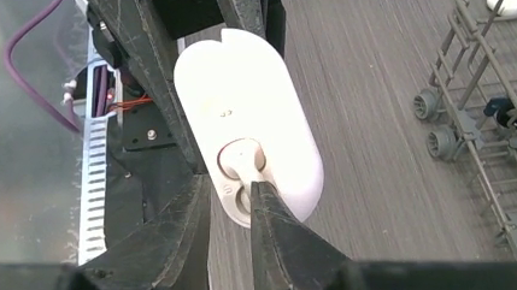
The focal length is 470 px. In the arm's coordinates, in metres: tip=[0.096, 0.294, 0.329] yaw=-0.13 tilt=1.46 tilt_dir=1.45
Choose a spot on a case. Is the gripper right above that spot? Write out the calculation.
Case: pixel (271, 105)
Going straight down, the gripper lands at: (231, 207)
Gap right in the image ≈ 0.016 m
Gap up in the image ≈ 0.019 m
Image right, in the arm's axes = (cos(yaw), sin(yaw)) = (cos(-0.13), sin(-0.13)) = (0.992, -0.130)
Image up, in the arm's axes = (-sin(yaw), cos(yaw)) = (0.130, 0.992)
Move = gap right * image right + gap up * image up = 0.016 * (0.992, -0.130) + 0.019 * (0.130, 0.992) = (0.018, 0.017) m
Target = tip + move = (0.096, 0.294) + (0.018, 0.017) = (0.114, 0.311) m
Distance to move = sqrt(0.018^2 + 0.017^2) = 0.025 m
Lined up (within 0.02 m)? 0.025 >= 0.02, so no
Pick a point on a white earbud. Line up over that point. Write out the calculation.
White earbud: pixel (241, 160)
Going straight down, the gripper lands at: (231, 207)
Gap right in the image ≈ 0.005 m
Gap up in the image ≈ 0.010 m
Image right, in the arm's axes = (cos(yaw), sin(yaw)) = (cos(-0.13), sin(-0.13)) = (0.992, -0.130)
Image up, in the arm's axes = (-sin(yaw), cos(yaw)) = (0.130, 0.992)
Move = gap right * image right + gap up * image up = 0.005 * (0.992, -0.130) + 0.010 * (0.130, 0.992) = (0.006, 0.009) m
Target = tip + move = (0.096, 0.294) + (0.006, 0.009) = (0.102, 0.303) m
Distance to move = sqrt(0.006^2 + 0.009^2) = 0.011 m
Lined up to begin with (within 0.02 m)? 0.011 < 0.02, so yes
